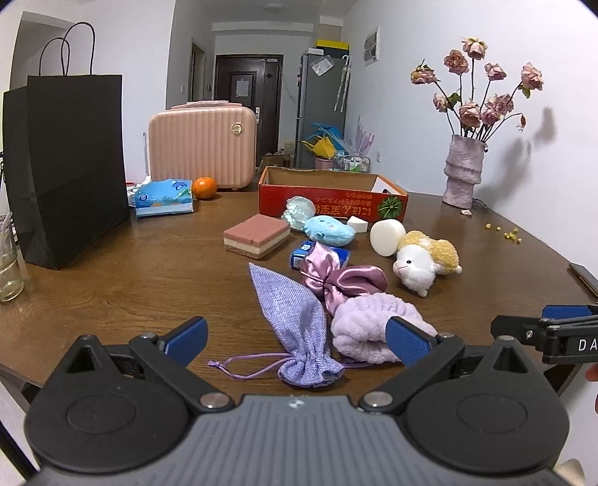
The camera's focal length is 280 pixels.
(1) Need to know if the point at (64, 188) is further from the camera than the point at (336, 141).
Solution: no
(2) Any idea how far the point at (320, 144) is from the point at (293, 144), in centimeters? Round it.
Solution: roughly 197 centimetres
(3) what is distance of the point at (293, 144) to the camera
Give it in centimeters. Round it.
Solution: roughly 465 centimetres
(4) depth from camera for the point at (275, 281)
Give it in centimeters. Round it.
Solution: roughly 28 centimetres
(5) Straight-line distance, the point at (304, 327) to the point at (275, 281), in centimeters? Round it.
Solution: roughly 6 centimetres
